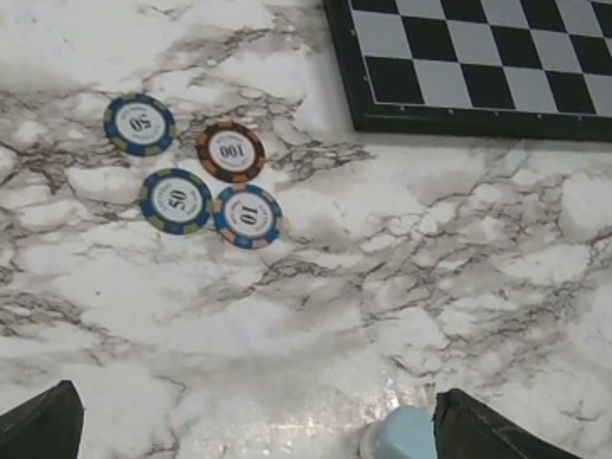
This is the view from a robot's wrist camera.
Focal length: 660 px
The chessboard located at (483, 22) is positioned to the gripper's right.
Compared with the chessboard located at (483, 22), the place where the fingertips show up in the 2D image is lower.
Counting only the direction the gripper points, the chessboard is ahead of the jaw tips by 14.6in.
